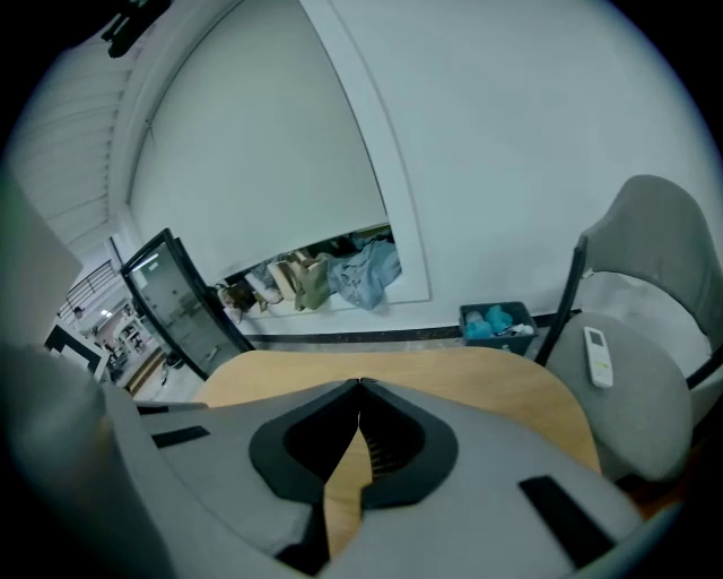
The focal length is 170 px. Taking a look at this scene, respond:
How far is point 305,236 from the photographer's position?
0.931 m

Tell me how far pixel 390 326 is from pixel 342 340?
34.4 centimetres

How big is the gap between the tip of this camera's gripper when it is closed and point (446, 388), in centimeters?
24.8

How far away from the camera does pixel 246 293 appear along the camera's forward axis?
3.703ft

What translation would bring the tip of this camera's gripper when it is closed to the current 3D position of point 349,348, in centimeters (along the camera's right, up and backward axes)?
(-5.9, -28.2, -91.5)

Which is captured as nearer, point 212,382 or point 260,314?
point 212,382

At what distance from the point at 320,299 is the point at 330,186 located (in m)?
0.558

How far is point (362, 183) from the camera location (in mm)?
709

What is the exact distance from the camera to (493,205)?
469 mm

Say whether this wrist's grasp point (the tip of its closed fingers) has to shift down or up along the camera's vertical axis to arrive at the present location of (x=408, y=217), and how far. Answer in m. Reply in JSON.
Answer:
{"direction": "up", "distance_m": 0.330}

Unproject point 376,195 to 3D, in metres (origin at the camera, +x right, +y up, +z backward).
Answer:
(0.076, 0.460, -0.724)

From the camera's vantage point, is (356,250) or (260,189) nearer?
(260,189)

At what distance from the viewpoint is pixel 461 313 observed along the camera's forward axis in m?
0.601

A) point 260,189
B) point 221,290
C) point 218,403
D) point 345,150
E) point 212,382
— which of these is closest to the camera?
point 218,403

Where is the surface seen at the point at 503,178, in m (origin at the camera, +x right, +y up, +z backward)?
(0.481, 0.392, -0.408)

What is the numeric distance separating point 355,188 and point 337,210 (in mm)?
146

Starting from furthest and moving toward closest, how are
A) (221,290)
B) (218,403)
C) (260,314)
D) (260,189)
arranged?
(221,290), (260,314), (260,189), (218,403)

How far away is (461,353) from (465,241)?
1.493 feet

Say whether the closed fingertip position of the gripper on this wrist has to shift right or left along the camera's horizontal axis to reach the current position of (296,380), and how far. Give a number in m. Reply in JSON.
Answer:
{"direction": "left", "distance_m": 0.150}

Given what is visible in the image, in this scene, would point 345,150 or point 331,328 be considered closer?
point 345,150

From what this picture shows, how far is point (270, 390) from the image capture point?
37.2cm

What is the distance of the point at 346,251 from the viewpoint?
1.234m

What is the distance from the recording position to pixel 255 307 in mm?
1132

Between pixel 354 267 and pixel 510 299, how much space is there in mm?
758

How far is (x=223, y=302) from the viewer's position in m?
1.301

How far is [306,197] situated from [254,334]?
4.054ft

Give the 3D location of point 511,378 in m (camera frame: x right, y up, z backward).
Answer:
(0.262, -0.145, -0.222)
